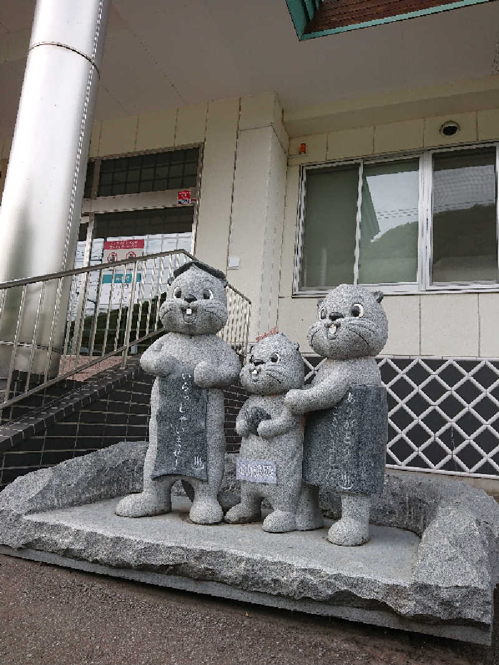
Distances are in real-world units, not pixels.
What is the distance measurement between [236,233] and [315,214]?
4.07 ft

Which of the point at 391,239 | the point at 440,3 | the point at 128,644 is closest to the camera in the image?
the point at 128,644

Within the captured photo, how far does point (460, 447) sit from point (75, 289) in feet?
14.1

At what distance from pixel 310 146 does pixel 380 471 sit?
18.4 ft

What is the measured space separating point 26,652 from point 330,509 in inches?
87.3

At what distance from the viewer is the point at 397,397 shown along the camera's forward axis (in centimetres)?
575

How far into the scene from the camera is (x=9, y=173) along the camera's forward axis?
436cm

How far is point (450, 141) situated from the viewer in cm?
652

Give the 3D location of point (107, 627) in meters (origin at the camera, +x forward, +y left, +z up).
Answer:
(2.02, 0.57, -1.18)

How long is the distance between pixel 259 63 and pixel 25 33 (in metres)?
3.05

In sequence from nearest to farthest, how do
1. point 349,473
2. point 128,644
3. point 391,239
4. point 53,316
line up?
point 128,644
point 349,473
point 53,316
point 391,239

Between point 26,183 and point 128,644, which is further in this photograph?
point 26,183

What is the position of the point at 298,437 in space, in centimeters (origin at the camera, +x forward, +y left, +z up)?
(296, -29, -62)

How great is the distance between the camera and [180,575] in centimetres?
236

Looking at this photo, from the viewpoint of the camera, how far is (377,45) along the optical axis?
593cm

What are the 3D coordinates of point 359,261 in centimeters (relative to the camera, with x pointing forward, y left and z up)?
(673, -146, 95)

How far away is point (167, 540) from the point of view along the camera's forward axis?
2.44 meters

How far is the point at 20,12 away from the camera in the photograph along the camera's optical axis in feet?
20.6

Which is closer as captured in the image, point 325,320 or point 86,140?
point 325,320

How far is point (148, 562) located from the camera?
93.7 inches

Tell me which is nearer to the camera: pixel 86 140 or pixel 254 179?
pixel 86 140

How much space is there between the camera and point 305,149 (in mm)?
7211

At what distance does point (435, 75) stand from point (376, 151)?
3.63 feet
